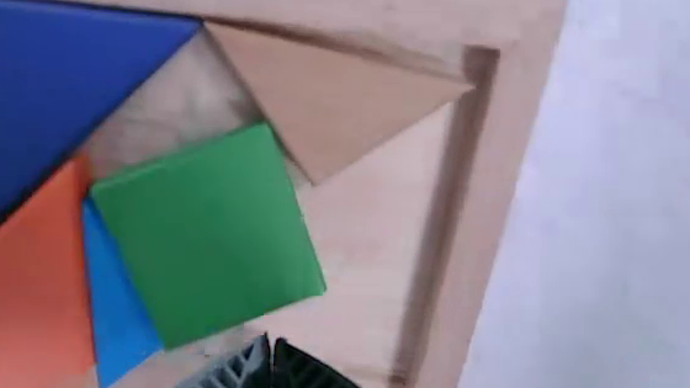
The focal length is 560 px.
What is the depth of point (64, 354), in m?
0.127
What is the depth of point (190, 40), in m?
0.101
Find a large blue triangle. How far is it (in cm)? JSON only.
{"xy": [33, 97], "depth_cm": 10.1}
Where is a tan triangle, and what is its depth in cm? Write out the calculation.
Location: (333, 97)
Edges: (310, 182), (340, 51)
Apparent span = sqrt((340 - 310)^2 + (182 - 51)^2) = 134 px
Actual span: about 2.4 cm
Depth = focal length * actual span / apparent span = 560 * 2.4 / 134 = 10.0 cm
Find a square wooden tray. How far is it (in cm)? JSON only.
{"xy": [499, 182], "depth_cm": 10.8}
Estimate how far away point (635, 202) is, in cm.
11.5
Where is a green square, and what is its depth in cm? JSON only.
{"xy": [212, 230], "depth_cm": 10.9}
